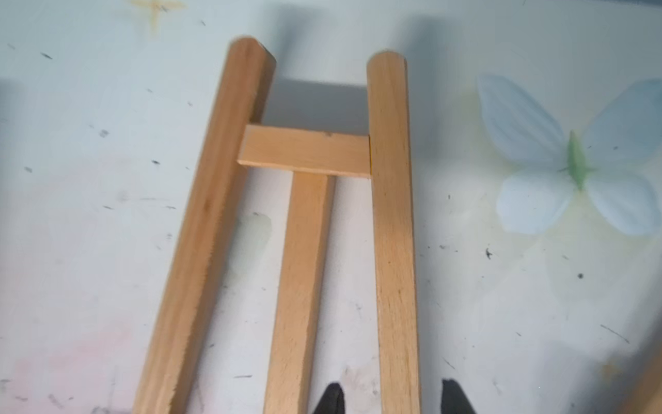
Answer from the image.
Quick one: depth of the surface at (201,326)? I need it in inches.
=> approx. 7.5 in
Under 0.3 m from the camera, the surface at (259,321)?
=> yes
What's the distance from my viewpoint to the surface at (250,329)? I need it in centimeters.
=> approx. 20.3 cm
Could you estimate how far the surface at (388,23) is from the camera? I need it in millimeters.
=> approx. 198 mm
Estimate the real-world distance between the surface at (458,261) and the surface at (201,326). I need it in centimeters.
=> approx. 13.7 cm
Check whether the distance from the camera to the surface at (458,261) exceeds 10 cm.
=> yes
